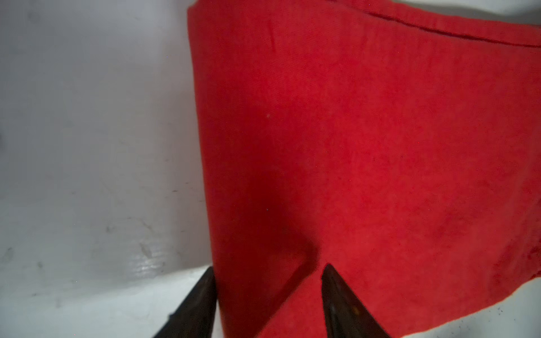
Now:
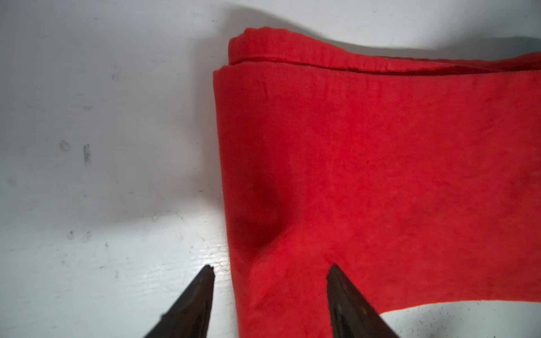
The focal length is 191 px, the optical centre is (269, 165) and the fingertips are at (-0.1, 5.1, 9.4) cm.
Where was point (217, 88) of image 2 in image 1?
[194, 35]
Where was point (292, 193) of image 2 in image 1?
[302, 191]
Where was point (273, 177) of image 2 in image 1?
[278, 167]
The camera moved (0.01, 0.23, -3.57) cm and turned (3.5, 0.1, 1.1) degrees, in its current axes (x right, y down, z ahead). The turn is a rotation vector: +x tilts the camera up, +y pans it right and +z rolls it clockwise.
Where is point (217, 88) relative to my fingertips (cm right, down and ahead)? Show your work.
In image 1: (194, 35)
Lens distortion: small
Without the rotation = (194, 35) rotated by (-3.5, -0.1, -1.1) degrees = (194, 53)
Parallax in y = 53 - 88 = -35 px
Pixels from centre = 53 - 165 = -112 px
Depth = (focal length * move down - pixels from centre * move ahead) / parallax = (191 * 0.23 - (-112) * (-3.57)) / (-35) = (43.93 - 399.84) / (-35) = -355.91 / (-35) = 10.2 cm
Right of the camera: about -2.8 cm
Down from the camera: about -3.8 cm
From the fingertips = (right, down, depth) - fingertips = (-2.8, -3.8, 10.2) - (-0.1, 5.1, 9.4) = (-2.7, -8.9, 0.8) cm
Between the fingers? no
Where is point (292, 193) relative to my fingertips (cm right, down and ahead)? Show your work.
In image 1: (302, 191)
Lens distortion: small
Without the rotation = (302, 191) rotated by (-3.5, -0.1, -1.1) degrees = (303, 202)
Parallax in x = 303 - 292 = 11 px
Pixels from centre = 303 - 269 = 34 px
Depth = (focal length * move right - pixels from centre * move ahead) / parallax = (191 * 0.01 - 34 * (-3.57)) / 11 = (1.91 - (-121.38)) / 11 = 123.29 / 11 = 11.2 cm
Right of the camera = (x - centre x) * depth / focal length = (292 - 269) * 11.2 / 191 = 1.3 cm
Down from the camera = (y - centre y) * depth / focal length = (193 - 165) * 11.2 / 191 = 1.6 cm
From the fingertips = (right, down, depth) - fingertips = (1.3, 1.6, 11.2) - (-0.1, 5.1, 9.4) = (1.4, -3.5, 1.8) cm
Between the fingers? no
